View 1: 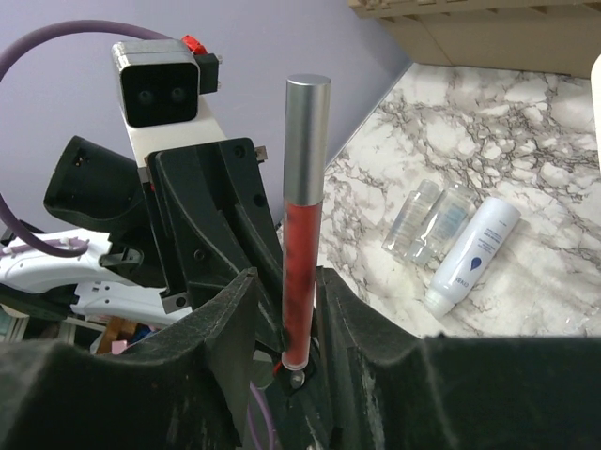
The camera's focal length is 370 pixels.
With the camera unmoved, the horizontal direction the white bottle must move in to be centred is left.
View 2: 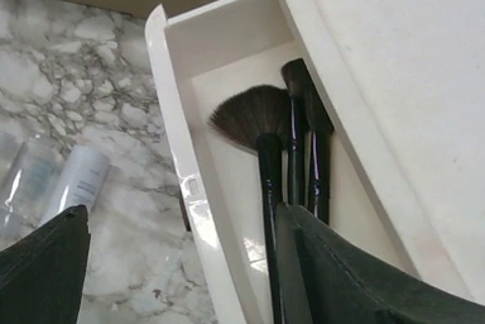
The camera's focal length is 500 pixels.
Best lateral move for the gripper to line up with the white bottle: left.
